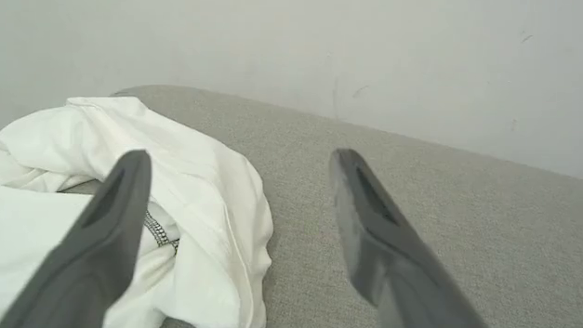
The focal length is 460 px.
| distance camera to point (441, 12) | 63.9 centimeters |
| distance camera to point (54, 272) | 7.0 centimeters |
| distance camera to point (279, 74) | 74.4 centimeters |
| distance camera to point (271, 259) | 32.9 centimeters |
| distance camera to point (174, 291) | 24.7 centimeters |
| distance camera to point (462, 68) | 67.6 centimeters |
